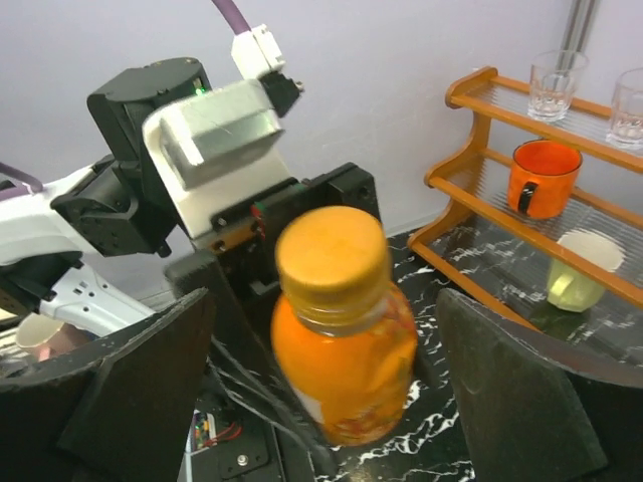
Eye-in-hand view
In this picture, how far from the camera is the rack @ <483, 90>? Round it. Don't use digits. -> sixty-two centimetres
Relative to the camera, is pixel <494, 426> farther off than the capped bottle @ <347, 373>? Reply YES or NO. -> NO
Report the depth value at pixel <482, 466>. Round it. Don't use digits. -> eleven centimetres
Checking: how far is pixel <497, 48> from my camera right now? Round it. Don't use digits. -> sixty-nine centimetres
Give the depth of pixel <358, 199> relative to the camera. Round it. Don't use digits. -> twenty centimetres
How far off is pixel <382, 149> from whoever took this picture? Round it. Don't use digits. -> seventy-five centimetres
